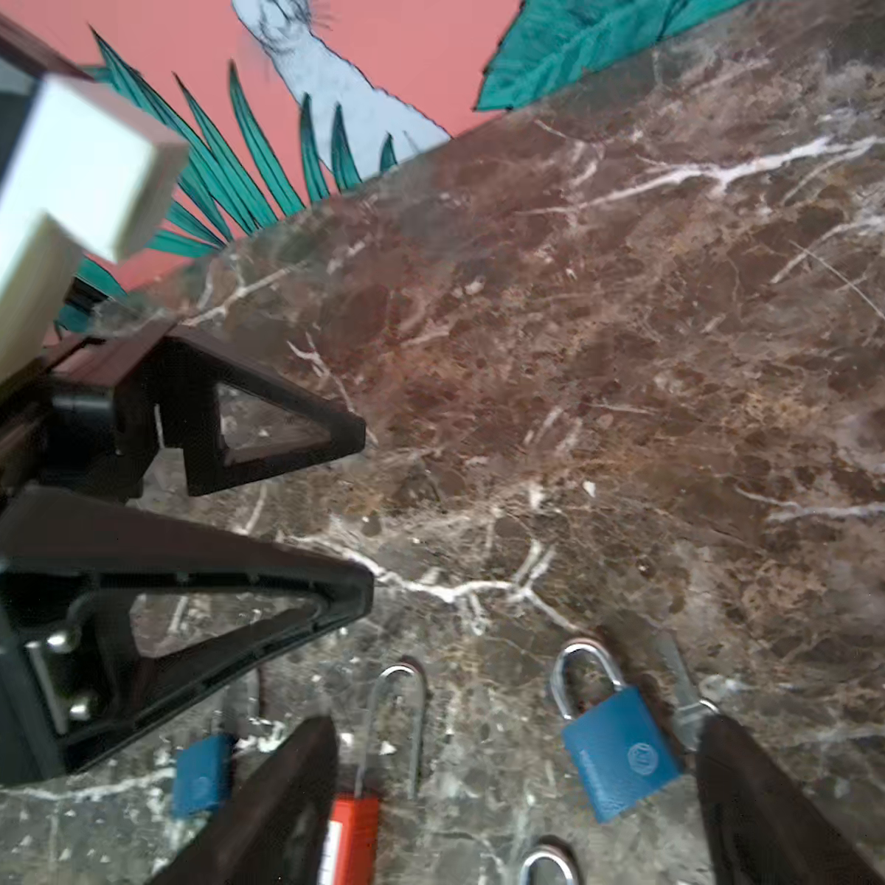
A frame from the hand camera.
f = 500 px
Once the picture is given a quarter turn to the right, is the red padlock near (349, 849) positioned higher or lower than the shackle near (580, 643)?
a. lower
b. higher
b
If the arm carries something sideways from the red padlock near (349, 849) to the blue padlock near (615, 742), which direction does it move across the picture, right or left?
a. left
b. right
b
